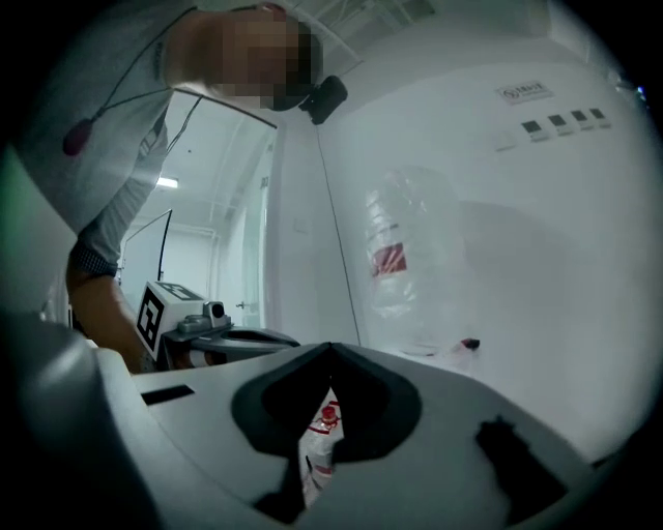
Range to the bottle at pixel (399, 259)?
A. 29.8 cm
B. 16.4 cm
A
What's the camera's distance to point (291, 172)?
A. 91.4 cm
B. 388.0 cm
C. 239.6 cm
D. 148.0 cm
A
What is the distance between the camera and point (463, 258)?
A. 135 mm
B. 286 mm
B
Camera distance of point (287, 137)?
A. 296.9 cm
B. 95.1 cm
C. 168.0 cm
B
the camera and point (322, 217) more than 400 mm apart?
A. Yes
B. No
A
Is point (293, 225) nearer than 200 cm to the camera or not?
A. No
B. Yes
B
